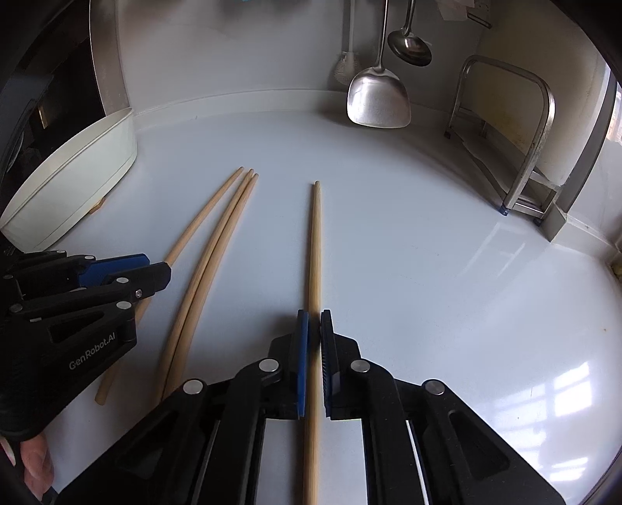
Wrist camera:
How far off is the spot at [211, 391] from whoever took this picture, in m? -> 0.069 m.
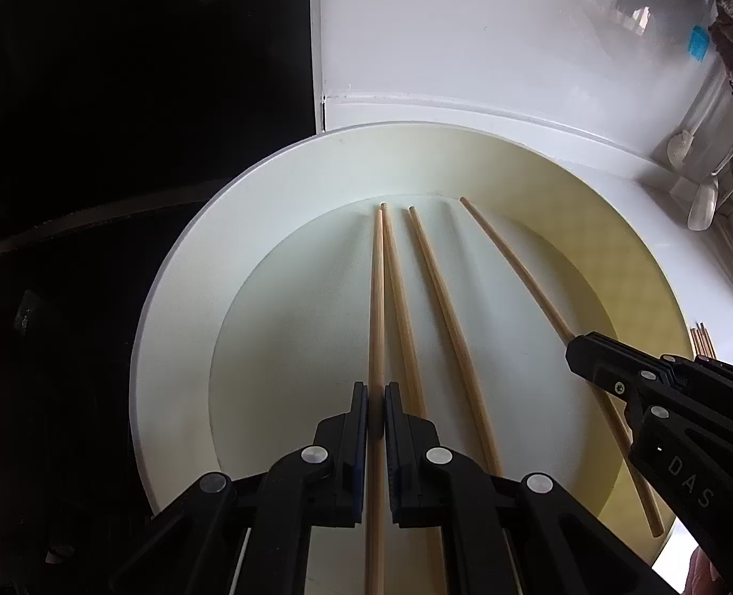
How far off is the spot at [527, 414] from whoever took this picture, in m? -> 0.154 m.
